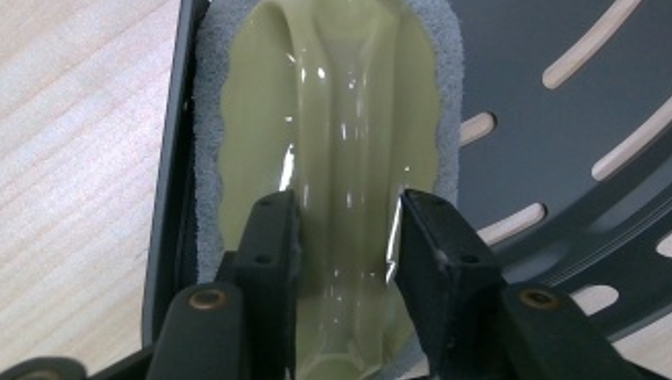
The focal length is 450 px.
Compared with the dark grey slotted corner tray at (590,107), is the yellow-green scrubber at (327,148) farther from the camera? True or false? false
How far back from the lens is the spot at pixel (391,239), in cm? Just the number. 10.2
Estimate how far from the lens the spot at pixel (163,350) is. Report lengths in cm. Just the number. 5.8
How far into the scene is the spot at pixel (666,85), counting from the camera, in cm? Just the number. 17.0
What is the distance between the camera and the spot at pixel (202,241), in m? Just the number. 0.134
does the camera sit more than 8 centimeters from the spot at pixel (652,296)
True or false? true
